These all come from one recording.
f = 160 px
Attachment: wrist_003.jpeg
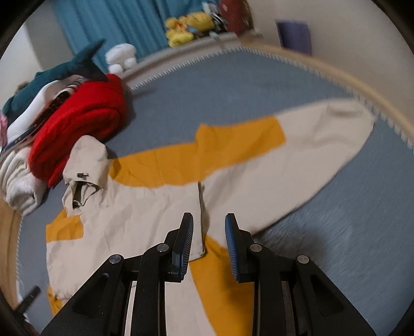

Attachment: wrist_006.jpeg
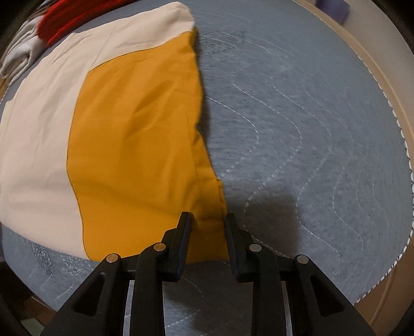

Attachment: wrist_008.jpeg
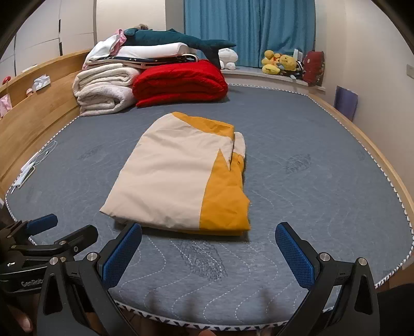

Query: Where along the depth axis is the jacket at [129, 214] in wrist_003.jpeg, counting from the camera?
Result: Maybe 283 mm.
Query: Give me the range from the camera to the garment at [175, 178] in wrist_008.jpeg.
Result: It's roughly 318 mm from the lens.
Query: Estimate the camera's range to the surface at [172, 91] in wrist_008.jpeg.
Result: It's about 828 mm away.
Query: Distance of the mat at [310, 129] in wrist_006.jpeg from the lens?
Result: About 148 mm.
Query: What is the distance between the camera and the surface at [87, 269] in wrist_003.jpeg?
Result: Roughly 223 mm.
